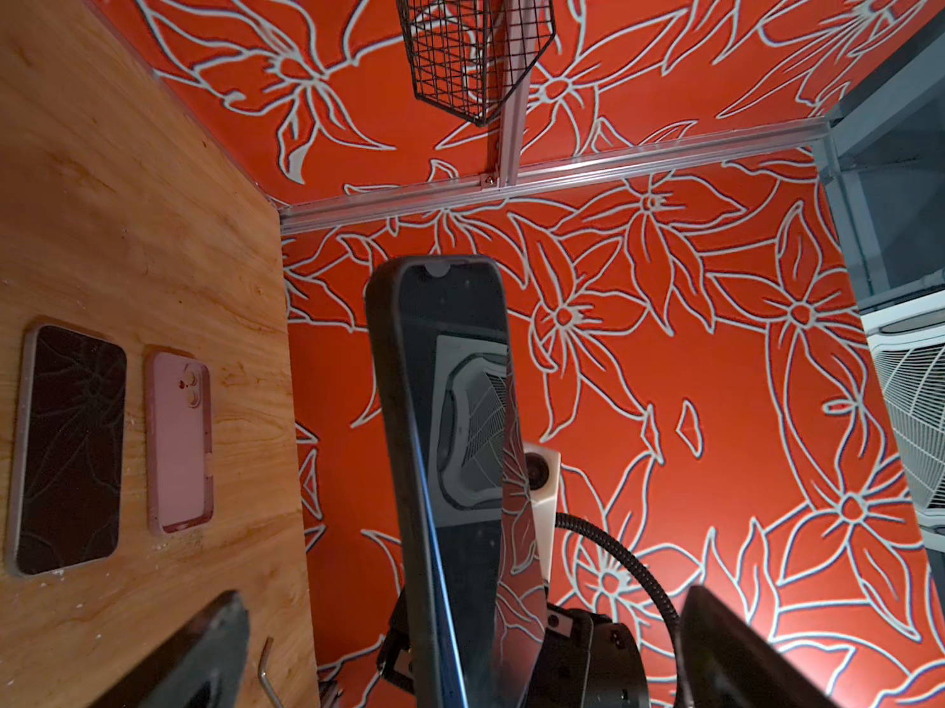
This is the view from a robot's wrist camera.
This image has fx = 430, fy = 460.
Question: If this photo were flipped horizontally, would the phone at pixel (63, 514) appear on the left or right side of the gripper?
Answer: Right

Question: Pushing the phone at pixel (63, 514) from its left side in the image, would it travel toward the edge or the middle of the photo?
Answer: The middle

